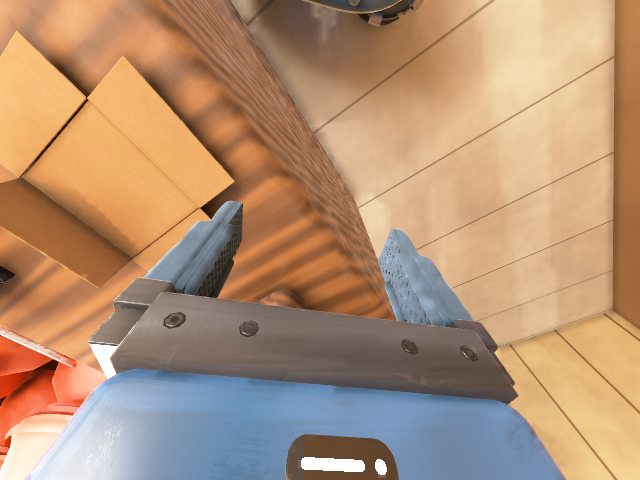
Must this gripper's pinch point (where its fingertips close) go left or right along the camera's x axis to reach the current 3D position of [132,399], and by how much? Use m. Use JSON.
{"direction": "left", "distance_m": 0.031}

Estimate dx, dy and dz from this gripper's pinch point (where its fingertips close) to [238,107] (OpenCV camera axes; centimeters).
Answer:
(-8.7, -14.3, 10.2)

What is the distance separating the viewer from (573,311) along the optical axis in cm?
155.6

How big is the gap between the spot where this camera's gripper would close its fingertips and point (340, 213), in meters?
0.352

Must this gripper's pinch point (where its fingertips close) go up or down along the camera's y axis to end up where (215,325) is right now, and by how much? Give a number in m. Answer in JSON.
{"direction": "down", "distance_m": 0.025}

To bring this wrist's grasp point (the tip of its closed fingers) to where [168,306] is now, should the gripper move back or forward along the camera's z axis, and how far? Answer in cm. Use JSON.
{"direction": "back", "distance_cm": 9.4}

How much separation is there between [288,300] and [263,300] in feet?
0.147

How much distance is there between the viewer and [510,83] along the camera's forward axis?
0.878 metres

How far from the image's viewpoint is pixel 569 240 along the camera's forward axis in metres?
1.256

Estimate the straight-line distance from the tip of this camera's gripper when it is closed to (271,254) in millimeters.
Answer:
199

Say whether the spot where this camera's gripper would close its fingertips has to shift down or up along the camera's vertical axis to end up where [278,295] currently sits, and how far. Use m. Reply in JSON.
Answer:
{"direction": "down", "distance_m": 0.087}

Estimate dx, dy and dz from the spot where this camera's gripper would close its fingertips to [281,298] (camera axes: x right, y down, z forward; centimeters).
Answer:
(-5.4, 9.0, 18.8)

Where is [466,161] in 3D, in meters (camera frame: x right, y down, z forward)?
(0.652, -0.349, 1.028)

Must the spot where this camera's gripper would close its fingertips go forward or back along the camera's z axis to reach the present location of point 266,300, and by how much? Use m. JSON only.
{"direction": "forward", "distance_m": 0.200}

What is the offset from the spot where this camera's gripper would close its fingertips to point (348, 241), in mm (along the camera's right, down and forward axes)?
(54, 6, 264)

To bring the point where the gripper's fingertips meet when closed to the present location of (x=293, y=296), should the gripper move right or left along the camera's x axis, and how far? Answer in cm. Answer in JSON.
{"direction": "left", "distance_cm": 3.8}

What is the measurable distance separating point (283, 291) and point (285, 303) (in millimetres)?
25

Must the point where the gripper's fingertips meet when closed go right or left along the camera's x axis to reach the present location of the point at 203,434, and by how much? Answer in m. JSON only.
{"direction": "left", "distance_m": 0.017}

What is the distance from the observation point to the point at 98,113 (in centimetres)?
23.3

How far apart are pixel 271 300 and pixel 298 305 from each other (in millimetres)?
42
